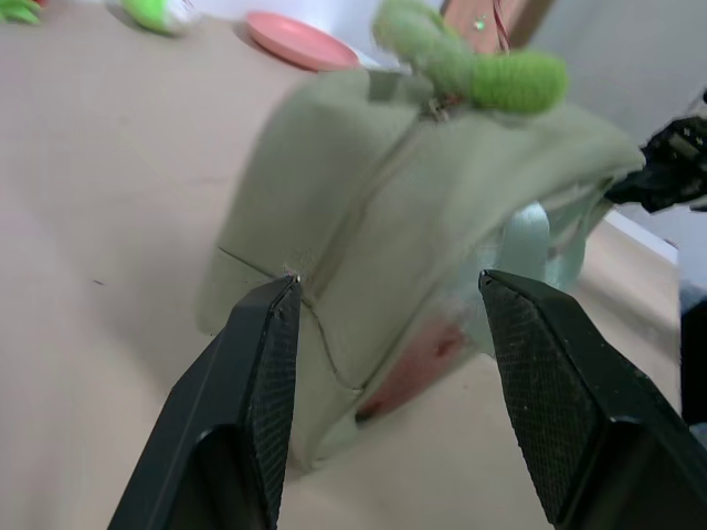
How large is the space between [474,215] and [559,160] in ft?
0.169

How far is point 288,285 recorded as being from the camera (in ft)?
0.329

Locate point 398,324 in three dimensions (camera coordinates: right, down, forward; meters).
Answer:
(0.014, 0.018, 0.135)

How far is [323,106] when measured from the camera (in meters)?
0.143

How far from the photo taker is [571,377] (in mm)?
63

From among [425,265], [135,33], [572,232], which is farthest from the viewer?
[135,33]

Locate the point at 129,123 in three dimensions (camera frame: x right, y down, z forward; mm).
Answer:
(-178, -114, 341)

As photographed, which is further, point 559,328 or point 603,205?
point 603,205

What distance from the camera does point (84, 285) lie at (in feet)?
0.708

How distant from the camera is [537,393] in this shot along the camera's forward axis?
0.242 feet

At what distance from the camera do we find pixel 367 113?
0.139m

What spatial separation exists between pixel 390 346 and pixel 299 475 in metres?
0.092

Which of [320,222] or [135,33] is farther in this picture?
[135,33]

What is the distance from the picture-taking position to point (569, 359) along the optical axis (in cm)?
6.5

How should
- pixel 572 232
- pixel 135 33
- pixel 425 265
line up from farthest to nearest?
pixel 135 33, pixel 572 232, pixel 425 265

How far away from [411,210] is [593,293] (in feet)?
1.245

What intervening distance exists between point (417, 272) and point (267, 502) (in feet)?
0.263

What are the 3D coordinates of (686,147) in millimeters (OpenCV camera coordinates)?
(218, -78, 280)

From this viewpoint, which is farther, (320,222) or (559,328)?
(320,222)

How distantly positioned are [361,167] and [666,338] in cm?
43.0

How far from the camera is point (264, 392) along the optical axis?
0.220 ft

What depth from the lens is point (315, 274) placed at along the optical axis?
148mm

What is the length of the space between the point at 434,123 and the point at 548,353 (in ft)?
0.313
